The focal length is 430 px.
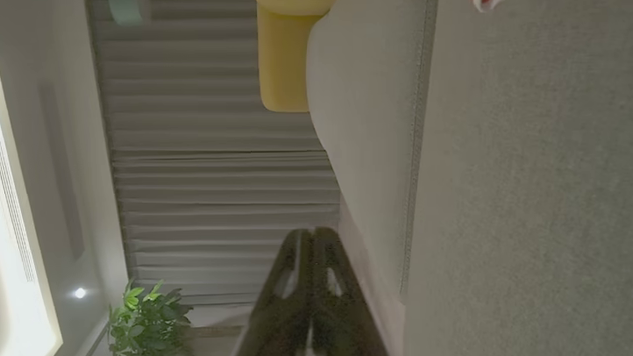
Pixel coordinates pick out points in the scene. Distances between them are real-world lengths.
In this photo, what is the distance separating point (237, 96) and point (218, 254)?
4.758 ft

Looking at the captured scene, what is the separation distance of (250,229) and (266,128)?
0.932 metres

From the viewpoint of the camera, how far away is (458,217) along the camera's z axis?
28.9 cm

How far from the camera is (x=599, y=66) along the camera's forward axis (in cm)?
16.6

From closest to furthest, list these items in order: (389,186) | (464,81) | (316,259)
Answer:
(316,259) → (464,81) → (389,186)

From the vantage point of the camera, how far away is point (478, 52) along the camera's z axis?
27.2 cm

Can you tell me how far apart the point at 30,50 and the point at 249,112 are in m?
1.615

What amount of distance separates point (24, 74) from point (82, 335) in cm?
218.6

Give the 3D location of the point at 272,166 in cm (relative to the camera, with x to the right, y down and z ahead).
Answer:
(-38.3, -9.8, 375.7)

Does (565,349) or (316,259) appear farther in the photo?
(565,349)

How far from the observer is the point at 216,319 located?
386.3cm

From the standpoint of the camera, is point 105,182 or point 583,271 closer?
point 583,271

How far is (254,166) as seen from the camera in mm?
3748

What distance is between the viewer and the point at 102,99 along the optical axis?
11.479ft

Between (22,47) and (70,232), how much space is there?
1.453 m

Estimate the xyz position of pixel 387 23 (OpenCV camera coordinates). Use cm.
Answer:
(9.7, -21.3, 61.5)

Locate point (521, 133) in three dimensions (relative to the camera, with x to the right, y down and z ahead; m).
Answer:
(0.100, -0.021, 0.216)

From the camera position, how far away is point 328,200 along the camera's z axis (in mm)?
3872

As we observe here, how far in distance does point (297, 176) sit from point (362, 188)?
9.943 ft

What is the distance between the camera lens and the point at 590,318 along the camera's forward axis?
16.5 cm

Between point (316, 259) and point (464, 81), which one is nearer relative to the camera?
point (316, 259)

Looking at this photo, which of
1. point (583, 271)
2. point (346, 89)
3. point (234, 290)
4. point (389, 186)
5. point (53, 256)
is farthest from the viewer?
point (234, 290)

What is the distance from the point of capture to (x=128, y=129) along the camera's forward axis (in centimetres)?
360.0
